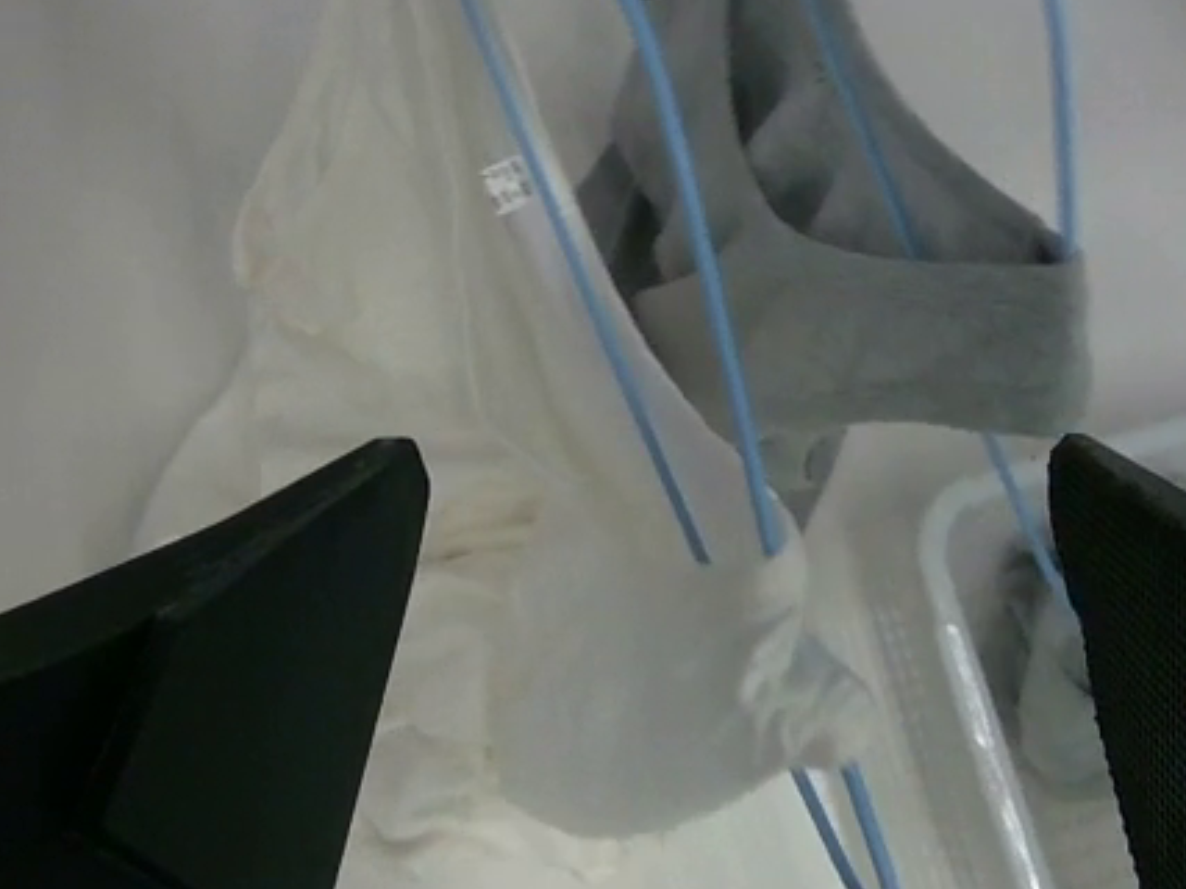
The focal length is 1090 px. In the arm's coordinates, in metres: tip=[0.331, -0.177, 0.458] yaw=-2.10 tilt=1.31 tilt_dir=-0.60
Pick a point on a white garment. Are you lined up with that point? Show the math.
White garment: pixel (604, 682)
Where the gripper would land if lowered straight down: (557, 662)
Gap right in the image: about 0.008 m
Gap up in the image: about -0.010 m
Image right, in the arm's axes = (cos(yaw), sin(yaw)) = (cos(-2.10), sin(-2.10)) = (-0.505, -0.863)
Image up, in the arm's axes = (-sin(yaw), cos(yaw)) = (0.863, -0.505)
Move = gap right * image right + gap up * image up = 0.008 * (-0.505, -0.863) + (-0.010) * (0.863, -0.505) = (-0.013, -0.002) m
Target = tip + move = (0.331, -0.177) + (-0.013, -0.002) = (0.318, -0.179) m
Length of the move = sqrt((-0.013)^2 + (-0.002)^2) = 0.013 m
Lined up (within 0.02 m)? 0.013 < 0.02, so yes
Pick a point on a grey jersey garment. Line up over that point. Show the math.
Grey jersey garment: pixel (856, 334)
Where the gripper would land if lowered straight down: (557, 662)
Gap right in the image: about 0.090 m
Gap up in the image: about 0.105 m
Image right, in the arm's axes = (cos(yaw), sin(yaw)) = (cos(-2.10), sin(-2.10)) = (-0.505, -0.863)
Image up, in the arm's axes = (-sin(yaw), cos(yaw)) = (0.863, -0.505)
Move = gap right * image right + gap up * image up = 0.090 * (-0.505, -0.863) + 0.105 * (0.863, -0.505) = (0.045, -0.131) m
Target = tip + move = (0.331, -0.177) + (0.045, -0.131) = (0.376, -0.308) m
Length of the move = sqrt(0.045^2 + (-0.131)^2) = 0.139 m
Already lined up (within 0.02 m)? 0.139 >= 0.02, so no
